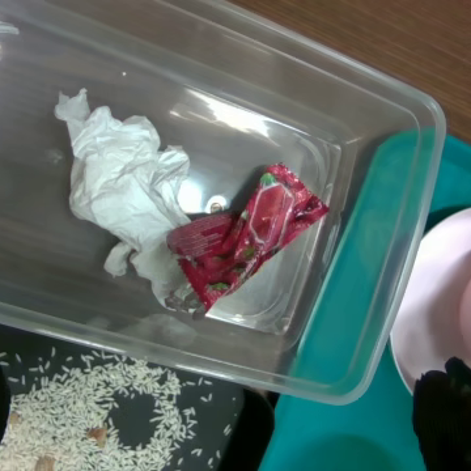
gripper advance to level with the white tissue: 0.180 m
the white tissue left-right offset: 0.053 m left
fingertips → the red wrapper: 0.201 m
